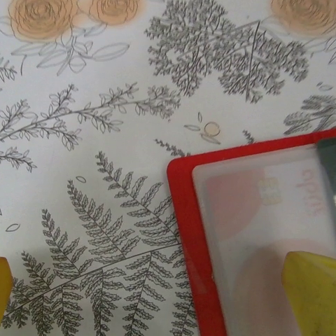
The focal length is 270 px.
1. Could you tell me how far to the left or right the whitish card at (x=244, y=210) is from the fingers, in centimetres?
About 4.4cm to the right.
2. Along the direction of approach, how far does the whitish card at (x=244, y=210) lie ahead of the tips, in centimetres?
About 3.2cm.
